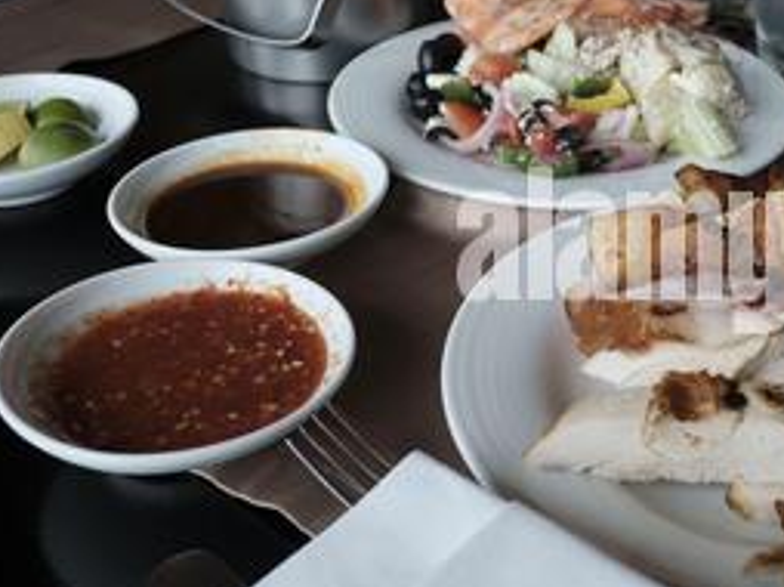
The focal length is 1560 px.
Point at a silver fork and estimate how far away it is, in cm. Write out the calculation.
Pixel: (337, 455)
Opposite edges: (307, 421), (371, 489)
Span in the image = √((371 - 307)² + (489 - 421)²) = 93 px
Real span ≈ 3.2 cm
Distance from the camera = focal length × real span / span in the image = 1560 × 3.2 / 93 = 53.7 cm
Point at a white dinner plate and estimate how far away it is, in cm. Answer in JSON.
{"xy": [714, 542], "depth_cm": 49.4}
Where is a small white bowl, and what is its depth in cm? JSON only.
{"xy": [143, 288], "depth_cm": 58.8}
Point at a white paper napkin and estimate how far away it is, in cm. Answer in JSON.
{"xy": [452, 579], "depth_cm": 44.3}
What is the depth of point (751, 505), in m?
0.513
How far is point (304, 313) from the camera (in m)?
0.586
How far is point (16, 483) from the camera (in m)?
0.525
